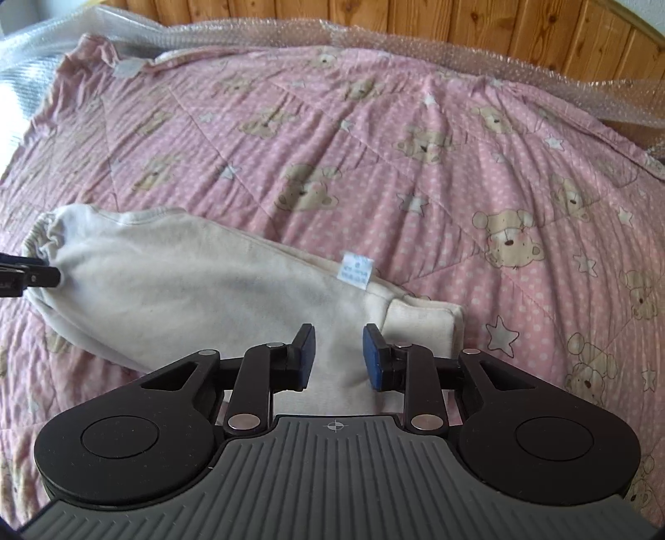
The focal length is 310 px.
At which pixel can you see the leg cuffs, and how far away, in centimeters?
[423, 327], 14.9 centimeters

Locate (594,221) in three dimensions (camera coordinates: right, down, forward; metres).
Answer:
(0.262, -0.045, 0.237)

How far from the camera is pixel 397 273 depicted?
21.1cm

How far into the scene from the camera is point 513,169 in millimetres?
267

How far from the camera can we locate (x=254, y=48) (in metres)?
0.407

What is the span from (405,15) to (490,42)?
5.11 inches

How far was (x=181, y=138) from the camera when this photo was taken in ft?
1.010

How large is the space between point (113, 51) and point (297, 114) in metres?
0.478

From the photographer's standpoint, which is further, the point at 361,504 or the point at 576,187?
the point at 576,187

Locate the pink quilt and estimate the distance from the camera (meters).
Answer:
(415, 165), 0.269 meters

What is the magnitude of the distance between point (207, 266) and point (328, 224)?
98 mm

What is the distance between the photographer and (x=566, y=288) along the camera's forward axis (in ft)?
0.657

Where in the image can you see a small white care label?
(355, 270)

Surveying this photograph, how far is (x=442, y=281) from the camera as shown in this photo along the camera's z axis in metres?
0.207

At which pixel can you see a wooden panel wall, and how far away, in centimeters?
(415, 16), 33.0 centimeters

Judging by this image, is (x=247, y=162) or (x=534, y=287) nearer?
(x=534, y=287)

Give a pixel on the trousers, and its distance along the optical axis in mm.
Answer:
(187, 283), 175 mm

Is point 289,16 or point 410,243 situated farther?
point 289,16

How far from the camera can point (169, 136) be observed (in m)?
0.314

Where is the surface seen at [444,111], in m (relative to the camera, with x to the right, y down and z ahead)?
(0.124, -0.181, 0.318)

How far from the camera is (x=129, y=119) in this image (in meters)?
0.353

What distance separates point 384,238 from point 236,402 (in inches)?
7.02
